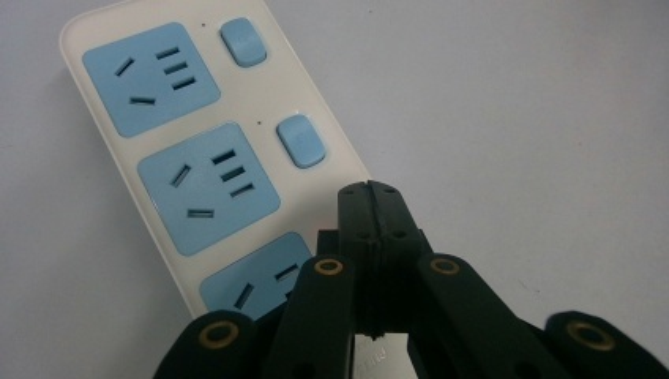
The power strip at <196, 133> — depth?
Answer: 11.1 cm from the camera.
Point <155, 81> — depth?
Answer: 11.2 cm from the camera.
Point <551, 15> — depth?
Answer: 19.0 cm from the camera.
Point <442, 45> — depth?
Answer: 17.2 cm from the camera.
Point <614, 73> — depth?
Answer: 18.8 cm from the camera.
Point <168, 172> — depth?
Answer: 10.6 cm from the camera.
